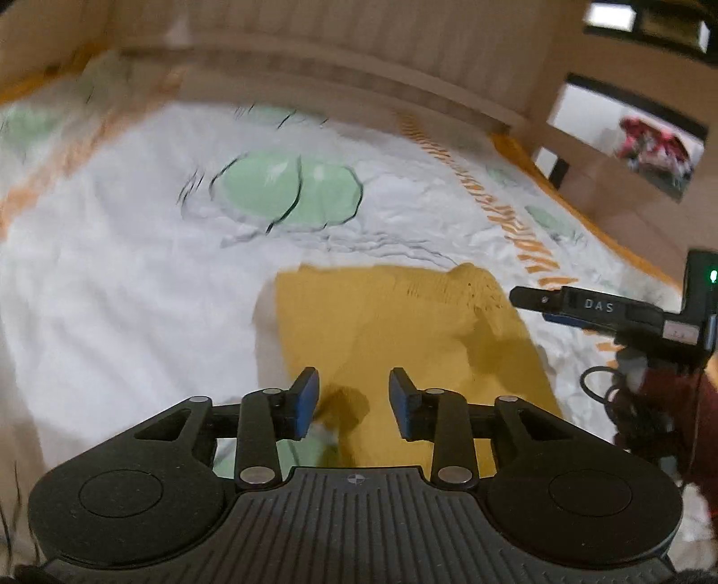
Estimate depth: the white bedspread at (112, 279). -> 21.1 centimeters from the camera.
How far into the scene is the mustard-yellow knitted garment at (404, 333), counting from the camera? -> The camera is 21.3 centimeters from the mustard-yellow knitted garment at (404, 333).
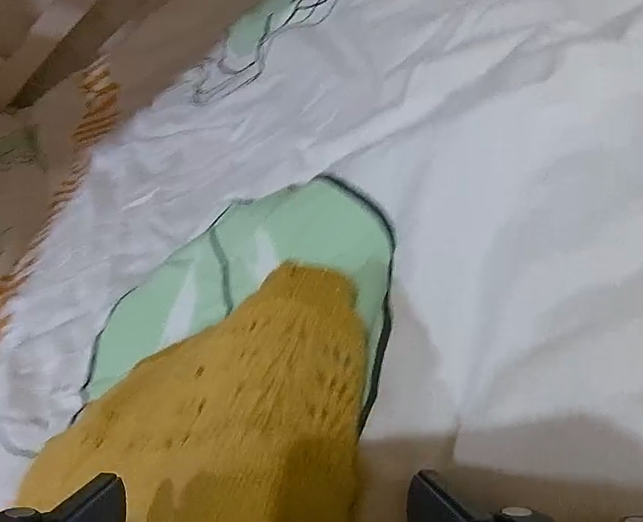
Estimate depth: point (257, 354). -> 15.9 centimeters from the camera.
How far into the scene is point (482, 391), counting from the camera? -> The camera is 13.4 centimeters from point (482, 391).
